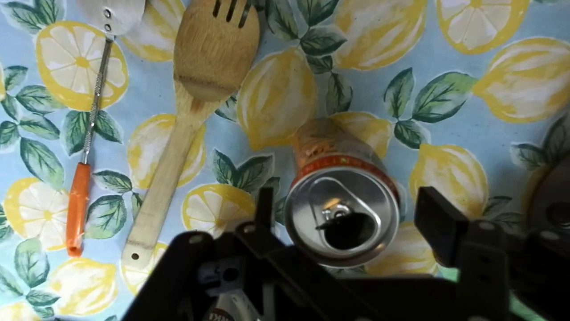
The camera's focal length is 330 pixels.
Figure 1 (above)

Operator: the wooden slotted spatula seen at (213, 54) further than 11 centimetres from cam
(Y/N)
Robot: Y.
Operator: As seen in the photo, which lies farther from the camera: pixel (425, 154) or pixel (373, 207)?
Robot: It's pixel (425, 154).
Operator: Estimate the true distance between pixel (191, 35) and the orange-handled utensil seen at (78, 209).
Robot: Looks like 19.4 centimetres.
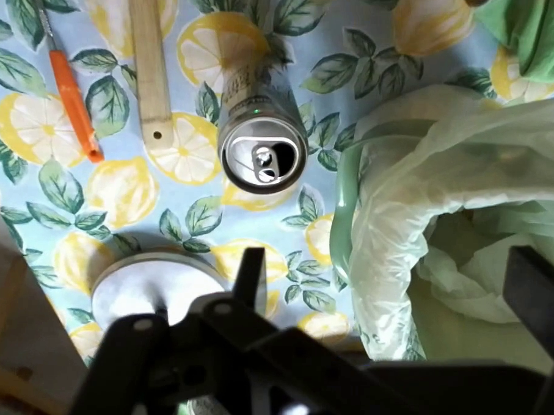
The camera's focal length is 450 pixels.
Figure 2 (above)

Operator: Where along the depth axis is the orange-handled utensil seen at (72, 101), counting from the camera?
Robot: Its depth is about 39.5 centimetres.
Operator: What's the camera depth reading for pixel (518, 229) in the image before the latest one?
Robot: Close to 31.6 centimetres.
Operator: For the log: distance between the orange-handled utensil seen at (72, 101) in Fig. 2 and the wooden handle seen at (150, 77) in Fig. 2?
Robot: roughly 7.0 centimetres
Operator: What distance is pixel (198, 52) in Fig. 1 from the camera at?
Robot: Its depth is about 27.1 centimetres.
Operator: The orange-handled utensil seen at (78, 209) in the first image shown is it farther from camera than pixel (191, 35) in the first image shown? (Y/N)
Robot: Y.
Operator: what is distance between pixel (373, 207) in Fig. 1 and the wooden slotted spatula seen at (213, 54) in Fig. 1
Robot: Looks like 19.3 centimetres.
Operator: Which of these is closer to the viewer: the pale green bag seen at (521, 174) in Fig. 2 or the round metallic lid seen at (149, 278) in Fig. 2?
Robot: Closer: the pale green bag
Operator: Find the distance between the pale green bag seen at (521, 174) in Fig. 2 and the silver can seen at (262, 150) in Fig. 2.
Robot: Estimated: 14.6 centimetres.
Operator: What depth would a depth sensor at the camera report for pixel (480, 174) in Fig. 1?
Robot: Roughly 30.2 centimetres from the viewpoint.
